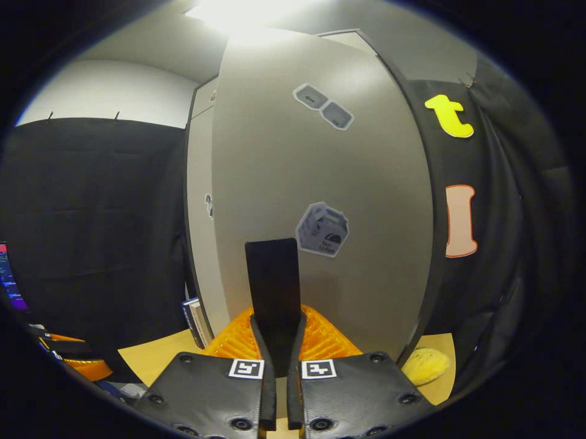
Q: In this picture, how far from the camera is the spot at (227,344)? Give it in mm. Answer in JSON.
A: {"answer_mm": 77}
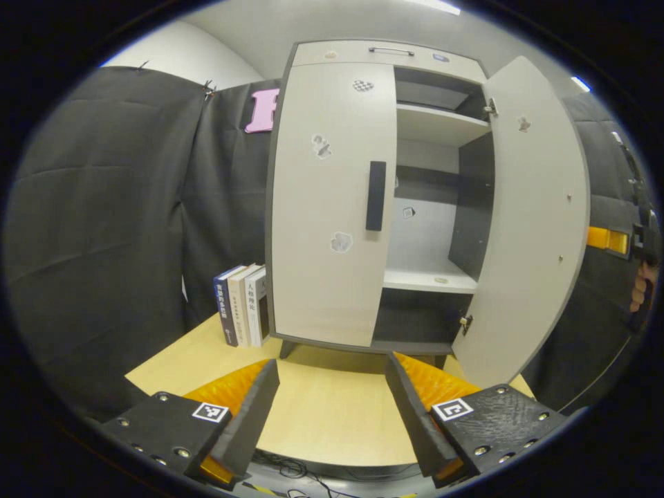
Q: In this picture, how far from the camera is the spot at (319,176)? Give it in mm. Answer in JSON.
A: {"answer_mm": 435}
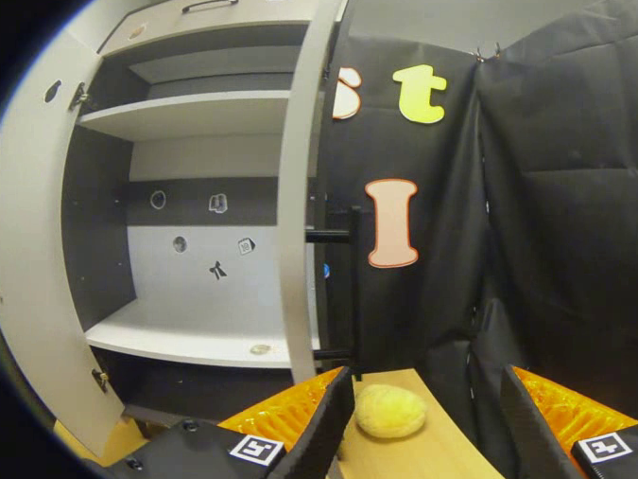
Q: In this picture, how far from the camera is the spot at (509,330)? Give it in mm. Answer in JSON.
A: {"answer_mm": 815}
